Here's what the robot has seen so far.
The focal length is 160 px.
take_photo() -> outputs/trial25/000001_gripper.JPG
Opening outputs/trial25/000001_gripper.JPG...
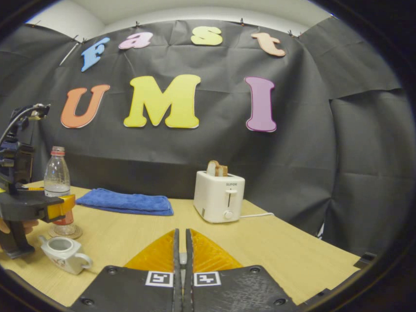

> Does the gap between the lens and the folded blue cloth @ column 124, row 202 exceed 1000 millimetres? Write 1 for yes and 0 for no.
0
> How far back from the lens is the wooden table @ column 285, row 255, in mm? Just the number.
254
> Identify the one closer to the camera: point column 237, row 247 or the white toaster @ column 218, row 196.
point column 237, row 247
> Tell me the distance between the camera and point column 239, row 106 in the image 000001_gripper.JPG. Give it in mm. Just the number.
650
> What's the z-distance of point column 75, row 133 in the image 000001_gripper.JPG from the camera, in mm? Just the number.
578
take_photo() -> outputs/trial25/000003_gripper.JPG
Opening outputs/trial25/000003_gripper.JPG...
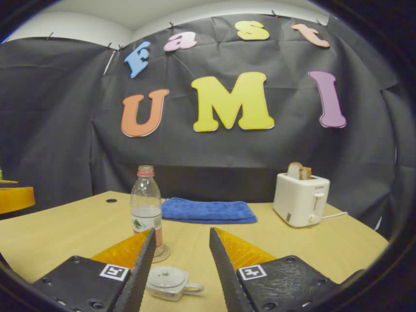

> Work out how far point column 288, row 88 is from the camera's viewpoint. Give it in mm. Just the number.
562
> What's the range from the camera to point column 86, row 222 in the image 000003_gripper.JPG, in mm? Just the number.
357
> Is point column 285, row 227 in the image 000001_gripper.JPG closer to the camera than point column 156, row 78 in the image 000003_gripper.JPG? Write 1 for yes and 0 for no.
1
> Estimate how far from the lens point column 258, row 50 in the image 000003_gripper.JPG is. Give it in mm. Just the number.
613
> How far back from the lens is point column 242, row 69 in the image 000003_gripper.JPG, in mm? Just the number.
642
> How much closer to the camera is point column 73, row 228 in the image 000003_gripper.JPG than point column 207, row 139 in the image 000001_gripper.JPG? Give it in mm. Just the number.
360
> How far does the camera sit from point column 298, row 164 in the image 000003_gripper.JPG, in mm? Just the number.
475
